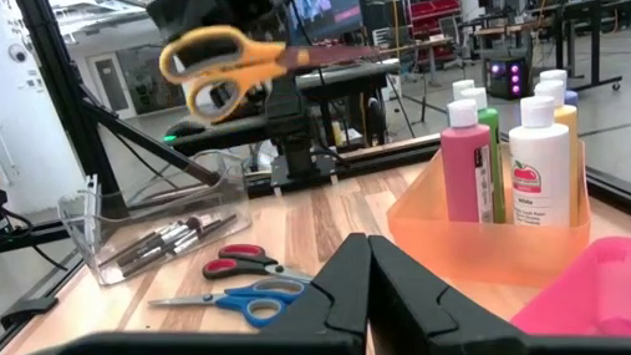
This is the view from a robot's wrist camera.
Operator: I'd like the distance from the camera to pixel (540, 142). A rough figure will do.
Robot: approx. 35 centimeters
Operator: I'd like the distance from the camera to pixel (135, 71). A rough figure will do.
Robot: approx. 452 centimeters
Operator: I'd like the distance from the camera to pixel (505, 219). A rough figure will do.
Robot: approx. 47 centimeters
Operator: I'd like the distance from the camera to pixel (115, 182). A rough figure will do.
Robot: approx. 76 centimeters
